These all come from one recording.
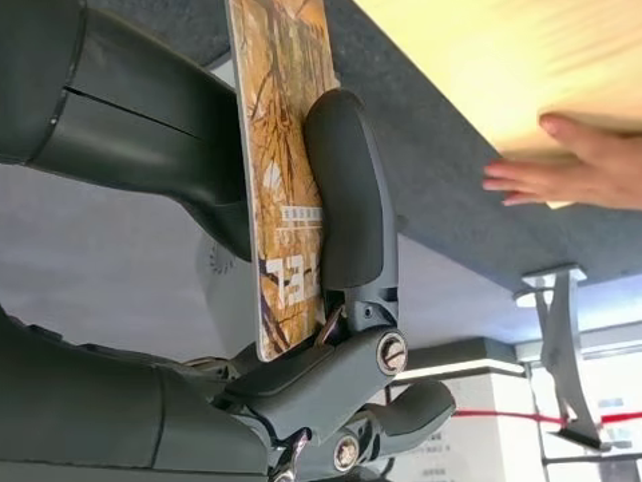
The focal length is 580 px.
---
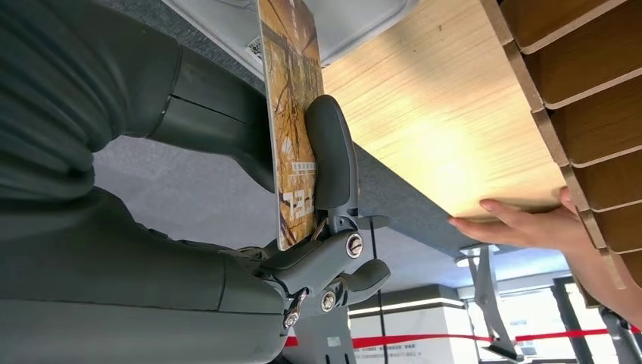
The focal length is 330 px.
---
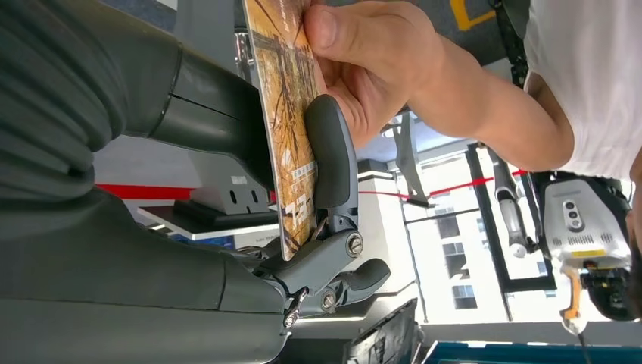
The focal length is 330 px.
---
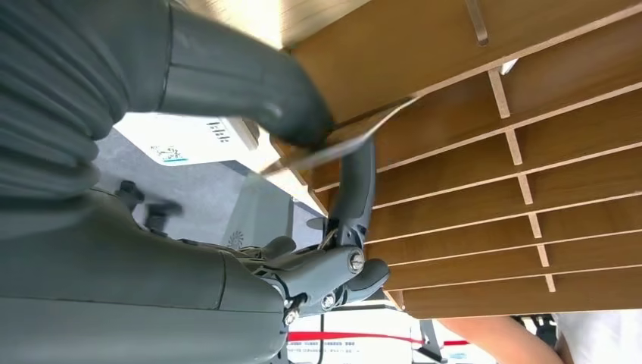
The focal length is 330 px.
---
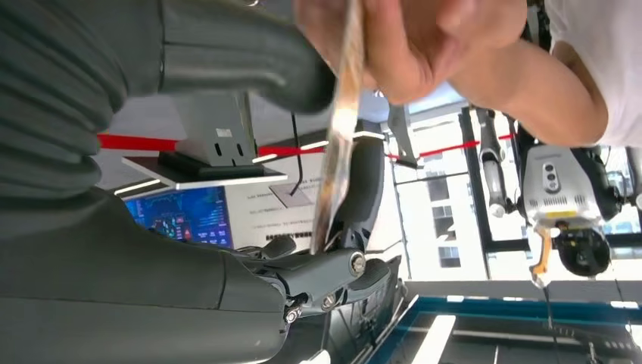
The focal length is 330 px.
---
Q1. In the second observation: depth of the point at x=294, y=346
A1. 1.13 metres

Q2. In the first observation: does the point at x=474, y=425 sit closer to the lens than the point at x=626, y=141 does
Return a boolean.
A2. false

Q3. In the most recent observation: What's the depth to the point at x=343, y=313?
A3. 2.63 metres

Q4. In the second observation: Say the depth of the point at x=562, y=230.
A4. 0.37 metres

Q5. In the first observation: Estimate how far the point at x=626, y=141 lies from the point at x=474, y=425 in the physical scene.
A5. 5.70 metres

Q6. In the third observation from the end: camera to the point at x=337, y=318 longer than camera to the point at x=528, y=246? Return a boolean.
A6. true

